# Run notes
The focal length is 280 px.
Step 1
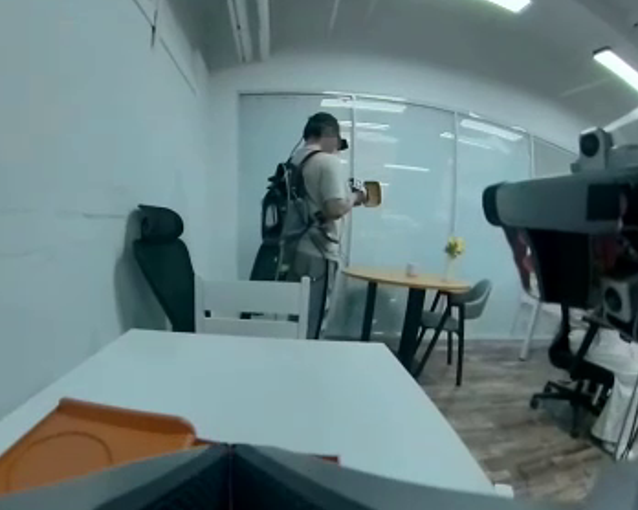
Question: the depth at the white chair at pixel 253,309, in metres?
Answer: 0.82m.

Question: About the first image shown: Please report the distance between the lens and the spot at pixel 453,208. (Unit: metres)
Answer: 2.96m.

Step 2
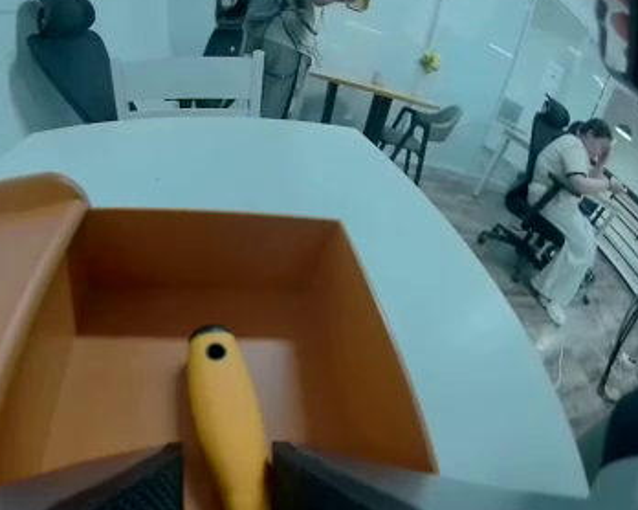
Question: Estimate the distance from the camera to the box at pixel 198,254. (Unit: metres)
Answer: 0.13m.

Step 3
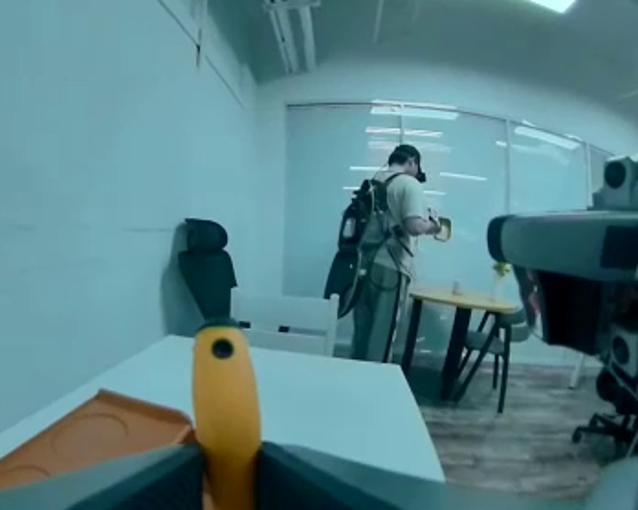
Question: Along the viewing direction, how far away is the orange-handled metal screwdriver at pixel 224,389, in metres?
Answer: 0.09m.

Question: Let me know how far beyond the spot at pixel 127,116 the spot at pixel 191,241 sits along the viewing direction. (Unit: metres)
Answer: 0.37m.

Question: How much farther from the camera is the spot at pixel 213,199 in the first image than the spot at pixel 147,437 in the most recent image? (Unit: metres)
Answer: 2.24m.

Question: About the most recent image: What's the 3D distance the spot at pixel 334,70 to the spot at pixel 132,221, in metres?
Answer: 2.55m.

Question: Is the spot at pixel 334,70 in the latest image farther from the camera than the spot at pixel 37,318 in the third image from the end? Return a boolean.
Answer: True

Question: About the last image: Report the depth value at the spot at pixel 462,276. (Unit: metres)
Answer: 2.72m.

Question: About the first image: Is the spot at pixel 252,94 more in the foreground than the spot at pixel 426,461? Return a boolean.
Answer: False

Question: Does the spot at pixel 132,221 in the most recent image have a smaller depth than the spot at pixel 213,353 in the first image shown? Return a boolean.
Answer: False

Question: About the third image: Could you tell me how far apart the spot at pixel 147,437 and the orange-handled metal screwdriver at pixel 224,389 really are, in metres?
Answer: 0.21m.

